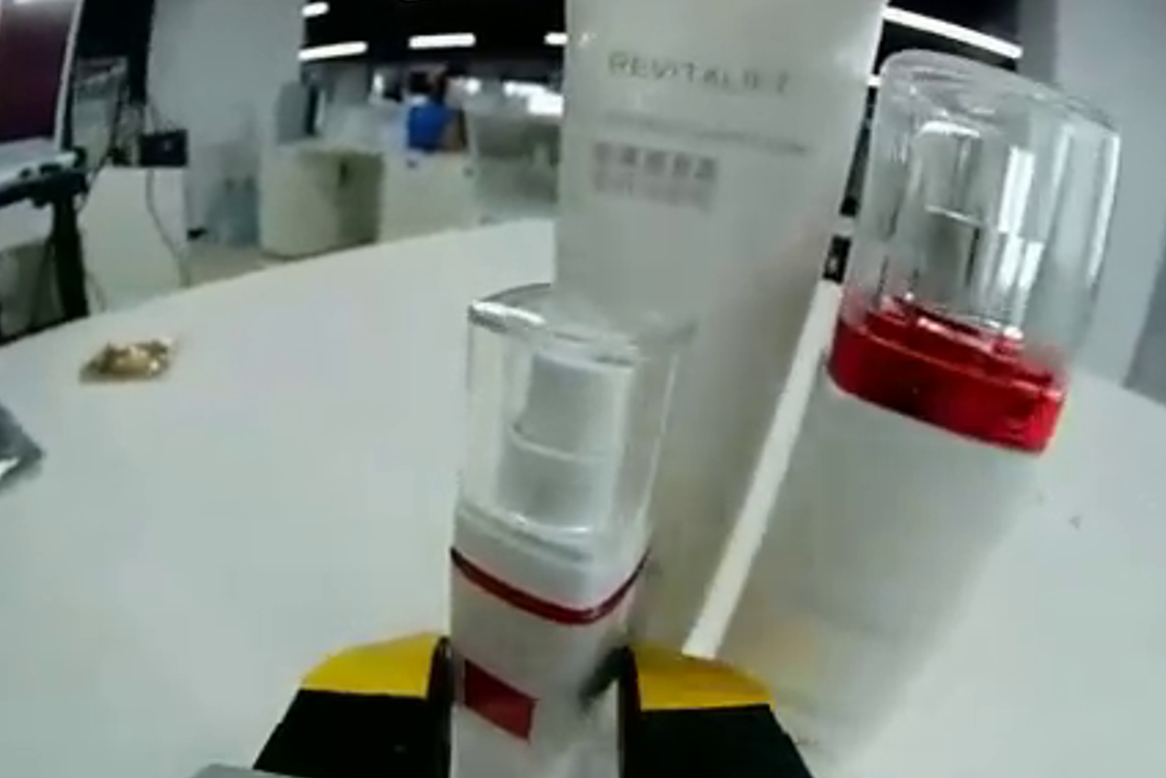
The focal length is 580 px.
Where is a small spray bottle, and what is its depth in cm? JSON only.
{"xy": [570, 391], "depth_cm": 7.6}
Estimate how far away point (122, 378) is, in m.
0.29
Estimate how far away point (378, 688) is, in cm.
8.1
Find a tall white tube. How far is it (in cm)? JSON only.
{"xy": [716, 53], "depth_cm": 8.1}
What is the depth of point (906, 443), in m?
0.07
